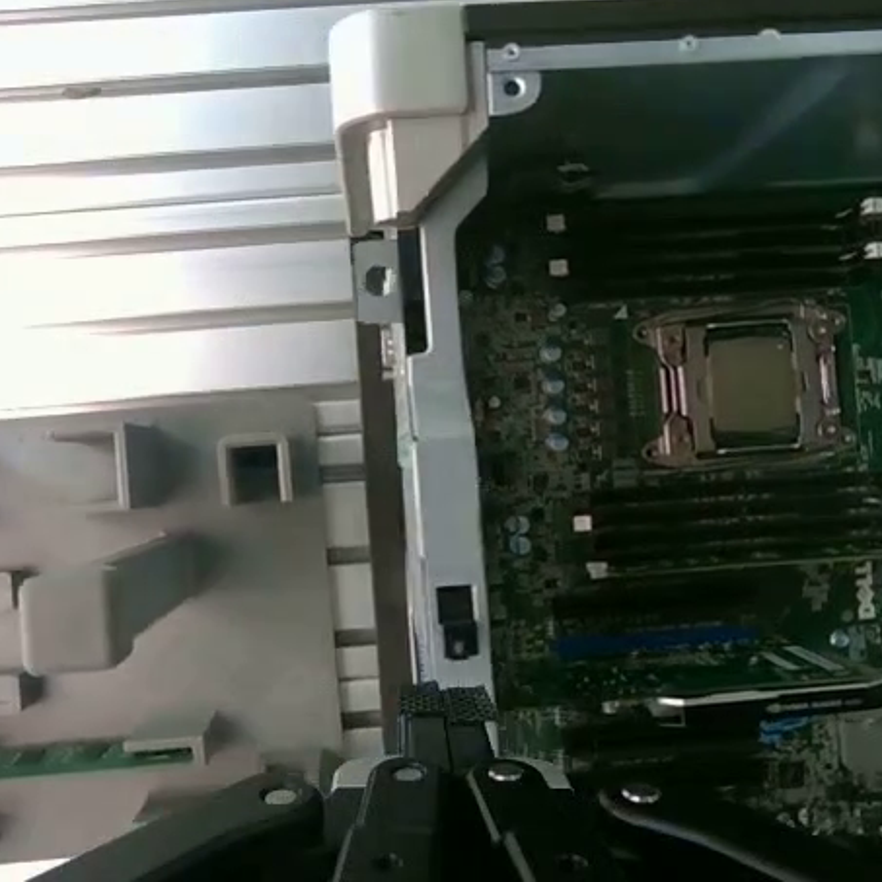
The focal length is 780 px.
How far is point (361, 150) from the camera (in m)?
0.227
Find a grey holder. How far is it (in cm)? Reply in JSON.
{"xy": [182, 493], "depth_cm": 36.6}
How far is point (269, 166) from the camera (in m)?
0.380
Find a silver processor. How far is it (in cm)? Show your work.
Position in the image: (740, 386)
Edge pixels: (746, 323), (757, 447)
Span in the image = sqrt((757 - 746)^2 + (447 - 323)^2) = 124 px
Actual span ≈ 5.8 cm
Depth = focal length * actual span / span in the image = 780 * 5.8 / 124 = 36.5 cm
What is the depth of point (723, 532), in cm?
35.7
